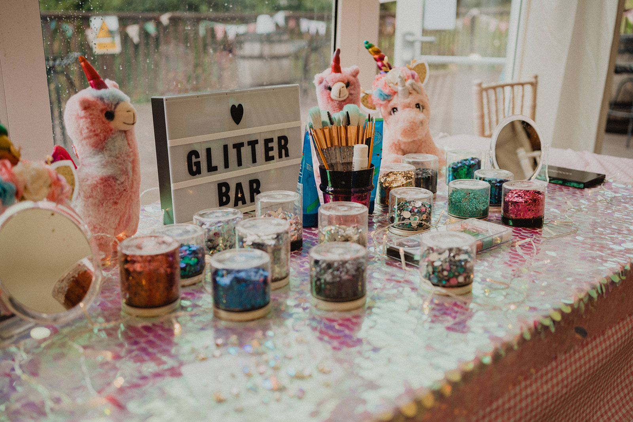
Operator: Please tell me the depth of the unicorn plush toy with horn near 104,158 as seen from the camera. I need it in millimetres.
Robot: Looks like 1027 millimetres.
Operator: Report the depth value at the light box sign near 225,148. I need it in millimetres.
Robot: The light box sign near 225,148 sits about 1187 millimetres away.
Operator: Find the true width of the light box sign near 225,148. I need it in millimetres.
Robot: About 246 millimetres across.
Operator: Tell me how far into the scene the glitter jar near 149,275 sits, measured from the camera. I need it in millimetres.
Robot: The depth is 891 millimetres.
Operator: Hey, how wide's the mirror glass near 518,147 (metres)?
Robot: Something like 0.126 metres.
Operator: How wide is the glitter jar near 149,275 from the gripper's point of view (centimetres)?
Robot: Approximately 7.3 centimetres.
